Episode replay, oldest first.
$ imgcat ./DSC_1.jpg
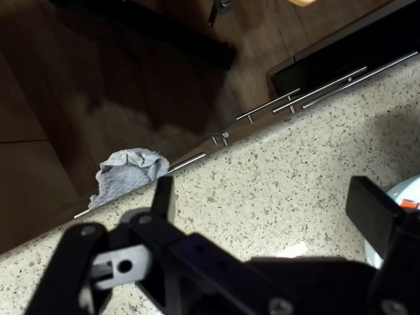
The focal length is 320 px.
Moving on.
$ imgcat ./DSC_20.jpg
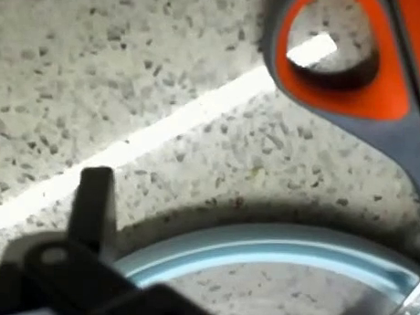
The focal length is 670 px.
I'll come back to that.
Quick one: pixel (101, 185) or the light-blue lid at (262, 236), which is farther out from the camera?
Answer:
the light-blue lid at (262, 236)
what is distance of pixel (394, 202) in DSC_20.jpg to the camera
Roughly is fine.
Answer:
231 mm
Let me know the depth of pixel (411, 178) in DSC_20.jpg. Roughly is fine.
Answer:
221 mm
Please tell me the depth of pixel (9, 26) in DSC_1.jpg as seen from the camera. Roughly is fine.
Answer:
1078 mm
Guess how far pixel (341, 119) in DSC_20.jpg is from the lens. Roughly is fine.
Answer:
208 mm
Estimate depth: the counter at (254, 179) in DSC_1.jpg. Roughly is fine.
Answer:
400 mm
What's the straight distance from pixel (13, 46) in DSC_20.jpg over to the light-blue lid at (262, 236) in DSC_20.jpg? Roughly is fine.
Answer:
101 mm
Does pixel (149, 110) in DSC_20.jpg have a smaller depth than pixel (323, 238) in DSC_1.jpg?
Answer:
yep
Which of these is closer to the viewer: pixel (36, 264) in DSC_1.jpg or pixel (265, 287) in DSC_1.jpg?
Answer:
pixel (265, 287) in DSC_1.jpg
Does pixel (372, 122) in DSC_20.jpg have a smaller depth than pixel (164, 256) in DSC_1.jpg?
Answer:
nope
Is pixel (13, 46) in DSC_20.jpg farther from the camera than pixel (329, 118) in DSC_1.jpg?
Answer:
nope
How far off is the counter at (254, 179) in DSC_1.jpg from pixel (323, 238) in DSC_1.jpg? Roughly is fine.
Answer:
122 mm
